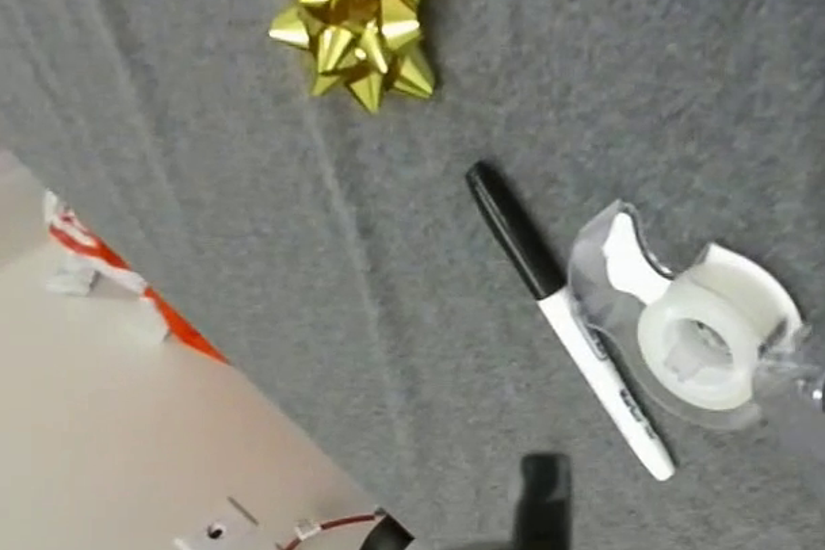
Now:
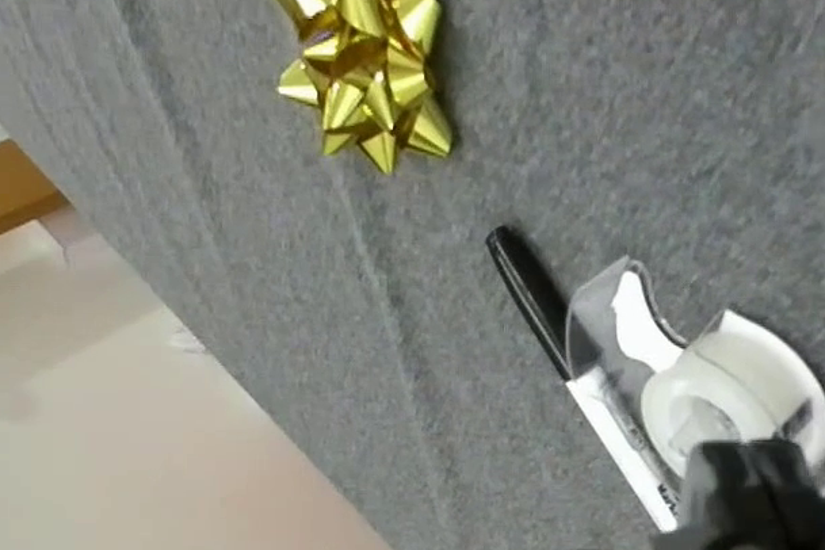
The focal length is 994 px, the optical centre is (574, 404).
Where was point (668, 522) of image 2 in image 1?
[626, 426]
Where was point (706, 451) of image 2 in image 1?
moved
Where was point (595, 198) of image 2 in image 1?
[571, 136]
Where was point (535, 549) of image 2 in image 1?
[493, 459]
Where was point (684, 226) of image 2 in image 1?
[653, 161]
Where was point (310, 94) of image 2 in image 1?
[302, 38]
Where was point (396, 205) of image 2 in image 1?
[369, 142]
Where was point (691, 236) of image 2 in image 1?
[659, 169]
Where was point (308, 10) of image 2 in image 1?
out of view
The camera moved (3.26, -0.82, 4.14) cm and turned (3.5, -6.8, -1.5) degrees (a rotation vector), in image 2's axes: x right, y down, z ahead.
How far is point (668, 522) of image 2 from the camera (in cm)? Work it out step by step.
Same point in image 1: (626, 426)
Lens distortion: small
Without the rotation = (626, 426) rotated by (-3.5, 6.8, 1.5) degrees = (745, 491)
Disparity in x = 745 − 668 = 77 px
Pixels from centre = 745 − 574 = 171 px
Depth = (focal length × move right − pixels from centre × move ahead) / disparity = (994 × 3.26 − 171 × 4.14) / 77 = (3240.44 − 707.94) / 77 = 2532.5 / 77 = 32.9 cm
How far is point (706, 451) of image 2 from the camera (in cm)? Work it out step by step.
Same point in image 1: it moved, so can't triangulate
Depth by eye ≈ 16.3 cm
